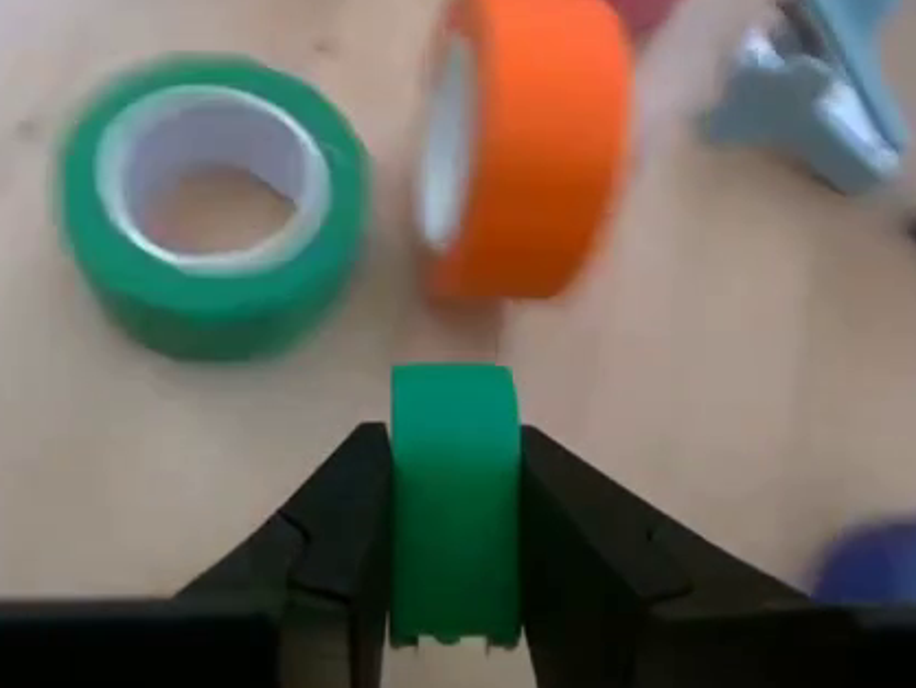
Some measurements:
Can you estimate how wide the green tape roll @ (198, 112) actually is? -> 5.7 centimeters
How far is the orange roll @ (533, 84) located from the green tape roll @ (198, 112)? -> 7.1 centimeters
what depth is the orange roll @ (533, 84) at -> 11.8 centimeters
